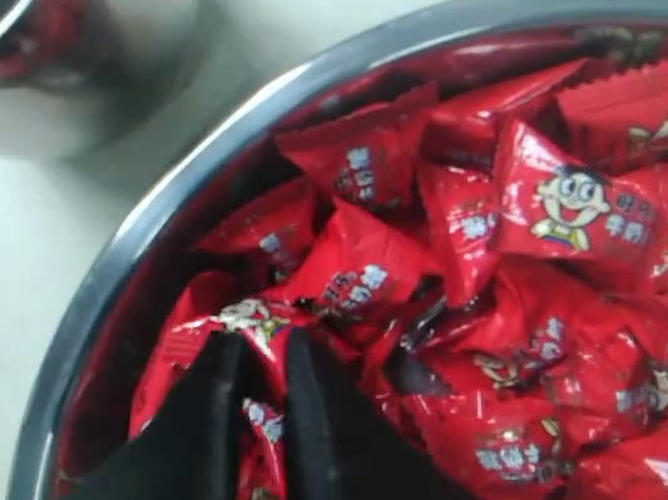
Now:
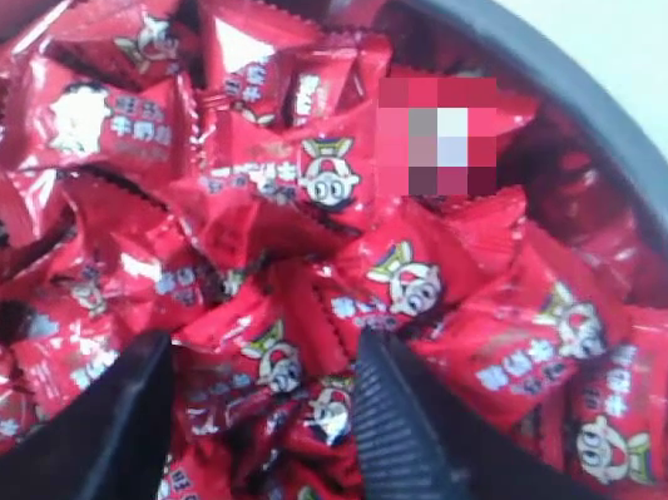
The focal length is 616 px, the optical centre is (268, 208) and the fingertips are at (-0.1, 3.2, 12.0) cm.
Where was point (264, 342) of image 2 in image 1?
out of view
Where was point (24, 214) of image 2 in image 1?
[461, 282]
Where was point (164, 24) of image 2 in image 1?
out of view
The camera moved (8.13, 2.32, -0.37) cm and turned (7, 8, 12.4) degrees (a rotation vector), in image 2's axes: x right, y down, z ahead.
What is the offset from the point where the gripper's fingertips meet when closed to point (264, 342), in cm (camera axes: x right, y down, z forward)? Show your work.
In image 1: out of view, so can't triangulate
Estimated depth ~ 12.4 cm
Right of the camera = (x - centre x) * depth / focal length = (264 - 268) * 12.4 / 616 = -0.1 cm
Down from the camera = (y - centre y) * depth / focal length = (342 - 208) * 12.4 / 616 = 2.7 cm
Offset = (right, down, depth) - fingertips = (-0.1, 2.7, 12.4) - (-0.1, 3.2, 12.0) = (0.0, -0.5, 0.4) cm
Is that point where the fingertips would close? maybe
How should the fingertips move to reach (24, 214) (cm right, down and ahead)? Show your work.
In image 1: (461, 282)
Lens distortion: small
Corrected for the turn = (461, 282) rotated by (-7, -8, -12.4) degrees = (392, 322)
Shift in x = 392 - 24 = 368 px
Pixels from centre = 392 - 268 = 124 px
Depth = (focal length * move right - pixels from centre * move ahead) / shift = (616 * 8.13 - 124 * (-0.37)) / 368 = (5008.08 - (-45.88)) / 368 = 5053.96 / 368 = 13.7 cm
Right of the camera = (x - centre x) * depth / focal length = (24 - 268) * 13.7 / 616 = -5.4 cm
Down from the camera = (y - centre y) * depth / focal length = (214 - 208) * 13.7 / 616 = 0.1 cm
Offset = (right, down, depth) - fingertips = (-5.4, 0.1, 13.7) - (-0.1, 3.2, 12.0) = (-5.3, -3.1, 1.7) cm
Is that point where the fingertips would close? no
